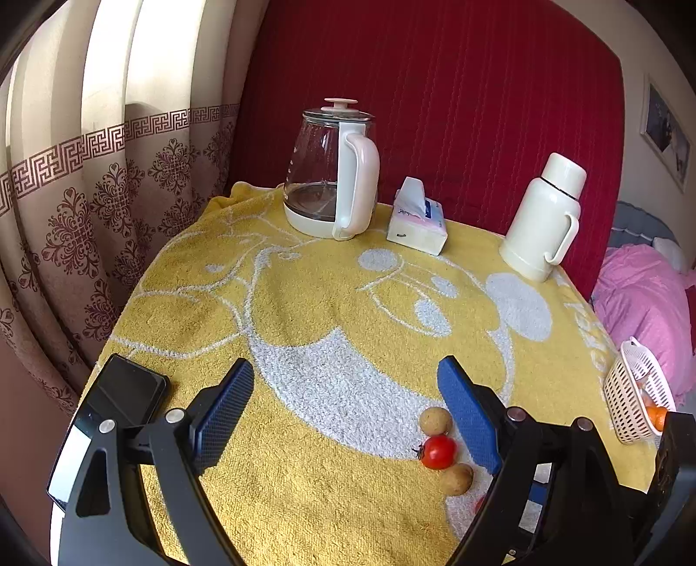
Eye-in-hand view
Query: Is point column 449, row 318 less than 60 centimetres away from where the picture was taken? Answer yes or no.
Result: yes
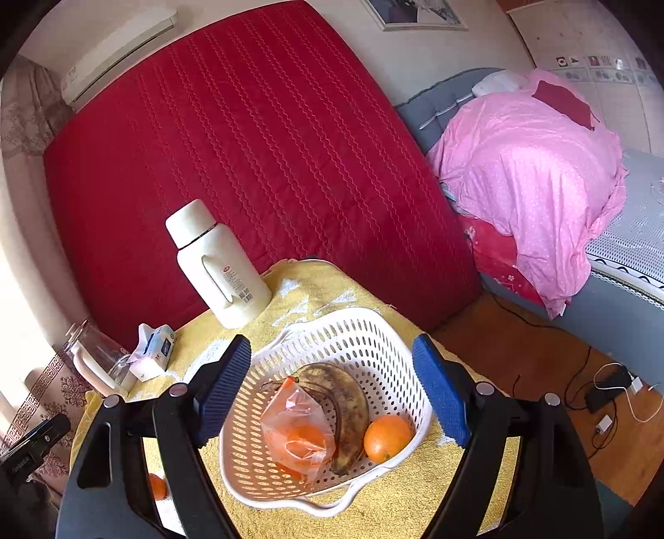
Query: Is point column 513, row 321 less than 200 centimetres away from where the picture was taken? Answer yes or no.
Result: yes
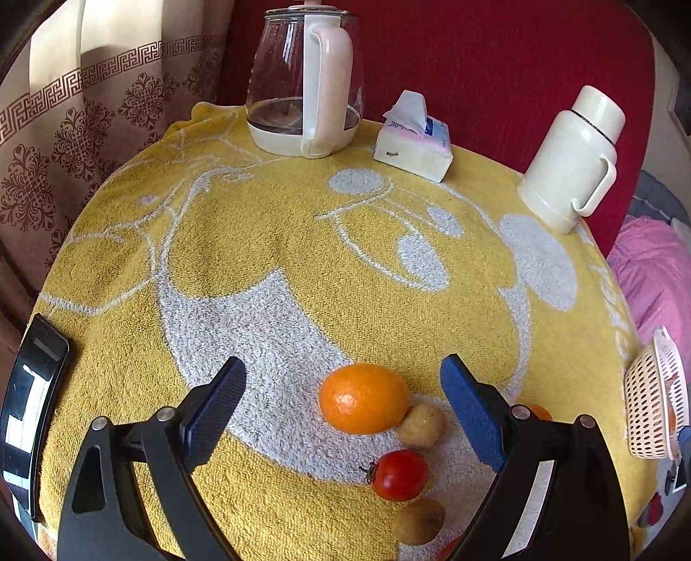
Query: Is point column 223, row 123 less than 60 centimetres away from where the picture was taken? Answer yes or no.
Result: yes
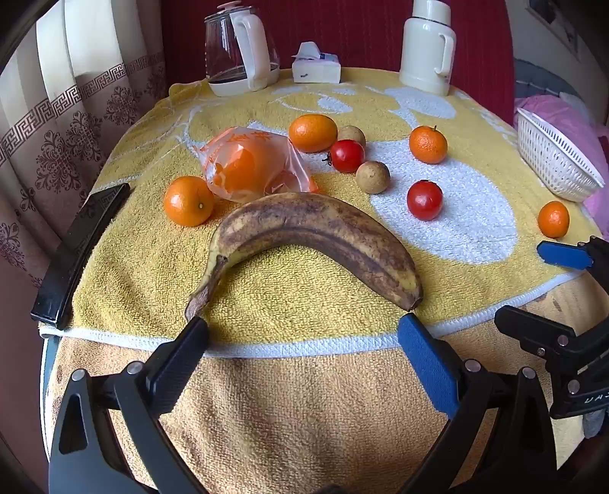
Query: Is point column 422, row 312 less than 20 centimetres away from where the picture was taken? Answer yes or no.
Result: yes
